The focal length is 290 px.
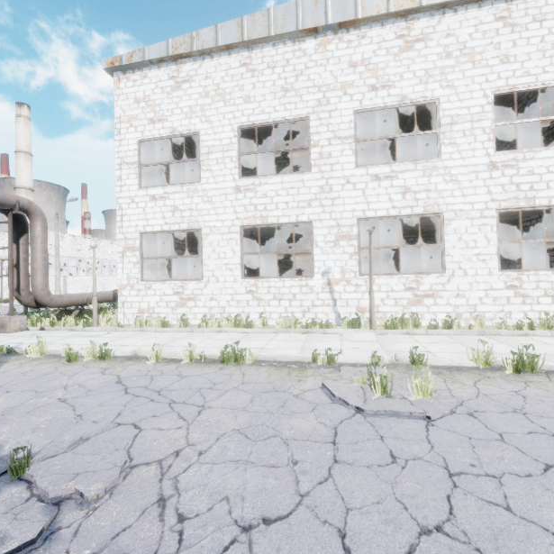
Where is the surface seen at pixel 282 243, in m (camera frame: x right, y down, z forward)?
(0.40, -2.39, 20.51)

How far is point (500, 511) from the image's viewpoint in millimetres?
2199

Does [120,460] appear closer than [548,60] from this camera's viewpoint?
Yes

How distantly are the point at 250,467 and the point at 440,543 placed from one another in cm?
159

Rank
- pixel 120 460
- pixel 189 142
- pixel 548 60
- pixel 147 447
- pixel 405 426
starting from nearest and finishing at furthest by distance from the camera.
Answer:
1. pixel 120 460
2. pixel 147 447
3. pixel 405 426
4. pixel 548 60
5. pixel 189 142

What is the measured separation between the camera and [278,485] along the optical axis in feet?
8.40

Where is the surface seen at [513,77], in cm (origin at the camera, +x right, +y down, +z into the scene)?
(786, -663, 941)

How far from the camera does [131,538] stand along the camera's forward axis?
2.09 m

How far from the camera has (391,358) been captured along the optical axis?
588cm

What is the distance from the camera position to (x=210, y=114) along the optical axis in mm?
11654

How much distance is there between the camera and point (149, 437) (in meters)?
3.41

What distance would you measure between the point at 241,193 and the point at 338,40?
21.9 ft

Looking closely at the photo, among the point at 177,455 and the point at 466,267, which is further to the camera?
the point at 466,267

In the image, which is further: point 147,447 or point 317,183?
point 317,183

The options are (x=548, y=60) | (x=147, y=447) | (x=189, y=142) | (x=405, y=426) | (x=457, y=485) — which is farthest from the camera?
(x=189, y=142)

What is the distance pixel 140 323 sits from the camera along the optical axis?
11167 millimetres

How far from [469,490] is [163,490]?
2.60 meters

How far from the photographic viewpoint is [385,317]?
10291mm

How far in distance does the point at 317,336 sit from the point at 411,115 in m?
15.0

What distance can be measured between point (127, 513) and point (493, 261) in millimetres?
11368

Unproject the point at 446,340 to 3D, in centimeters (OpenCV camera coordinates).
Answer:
(461, 171, 781)

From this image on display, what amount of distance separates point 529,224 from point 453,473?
614 inches

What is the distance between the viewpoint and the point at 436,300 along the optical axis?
9.93 meters
